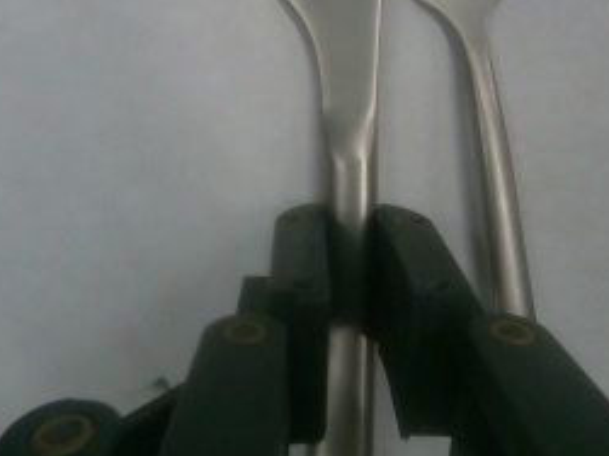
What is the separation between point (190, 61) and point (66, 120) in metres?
0.027

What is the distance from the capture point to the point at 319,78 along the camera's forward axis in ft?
0.307

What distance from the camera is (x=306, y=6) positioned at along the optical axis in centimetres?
8.7

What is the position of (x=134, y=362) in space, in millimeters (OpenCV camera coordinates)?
(-36, 28, 112)

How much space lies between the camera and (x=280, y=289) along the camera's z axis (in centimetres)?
7.1

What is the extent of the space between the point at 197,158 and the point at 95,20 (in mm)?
33

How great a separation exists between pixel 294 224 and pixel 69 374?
63 millimetres

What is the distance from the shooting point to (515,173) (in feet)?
0.355

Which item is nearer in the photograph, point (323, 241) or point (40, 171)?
point (323, 241)

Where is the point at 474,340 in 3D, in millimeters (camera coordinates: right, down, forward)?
(21, 14, 67)

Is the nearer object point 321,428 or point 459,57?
point 321,428

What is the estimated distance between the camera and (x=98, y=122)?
0.343ft

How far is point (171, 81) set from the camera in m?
0.104

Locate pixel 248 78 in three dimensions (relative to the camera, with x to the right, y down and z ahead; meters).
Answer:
(-0.011, -0.030, 0.104)

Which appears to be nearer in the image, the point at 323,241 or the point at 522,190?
the point at 323,241

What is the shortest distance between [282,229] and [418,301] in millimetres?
25

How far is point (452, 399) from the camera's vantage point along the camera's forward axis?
0.074 m

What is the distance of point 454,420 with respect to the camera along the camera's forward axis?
74 mm

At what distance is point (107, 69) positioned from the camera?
0.103 metres

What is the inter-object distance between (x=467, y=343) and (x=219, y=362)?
32 mm

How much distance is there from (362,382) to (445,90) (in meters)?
0.059
